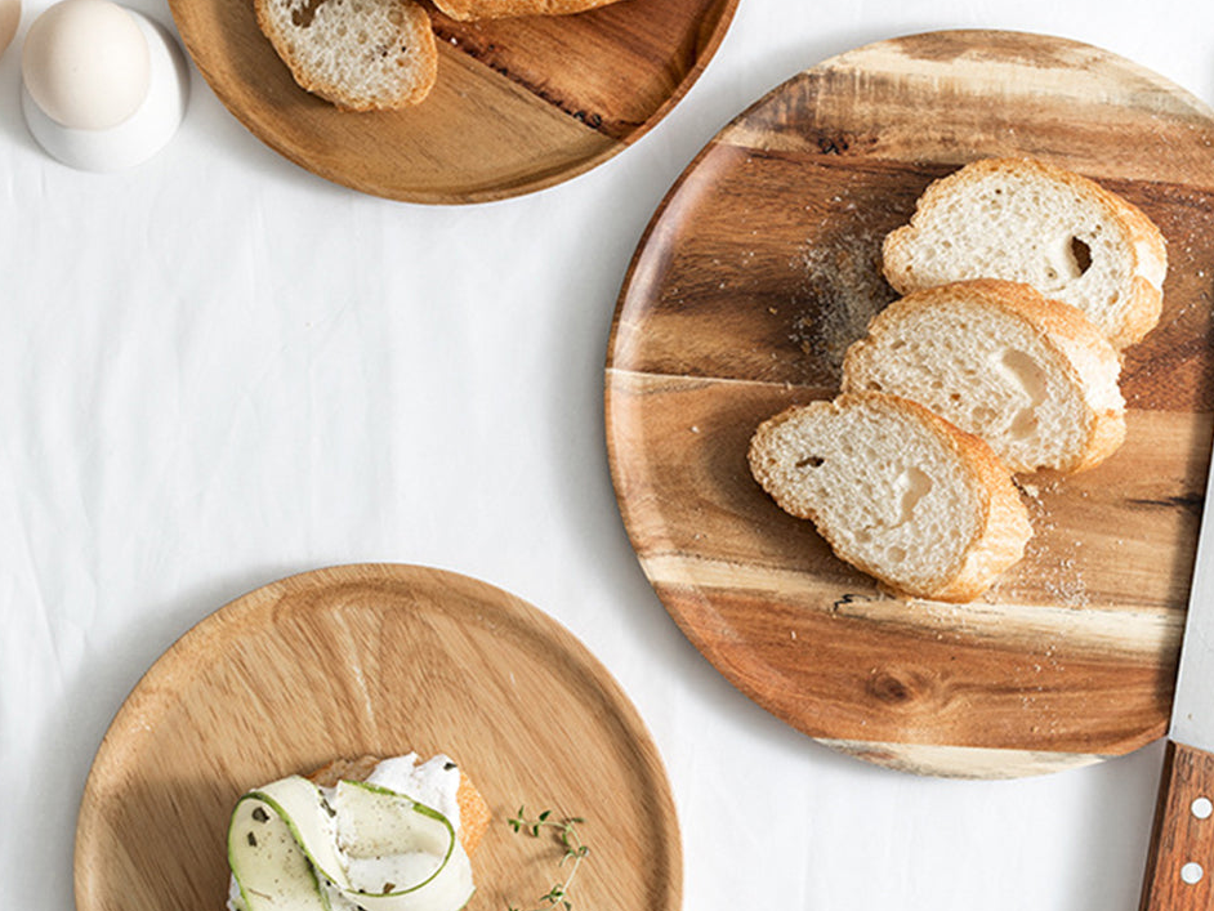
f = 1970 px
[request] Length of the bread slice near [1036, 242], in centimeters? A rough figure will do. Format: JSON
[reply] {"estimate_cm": 8}
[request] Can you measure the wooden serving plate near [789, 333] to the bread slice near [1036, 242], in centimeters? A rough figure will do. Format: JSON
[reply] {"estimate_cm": 9}
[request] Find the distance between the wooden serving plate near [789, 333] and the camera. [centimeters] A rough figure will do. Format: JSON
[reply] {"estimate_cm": 66}
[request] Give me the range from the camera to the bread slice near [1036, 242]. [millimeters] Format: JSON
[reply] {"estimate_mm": 642}
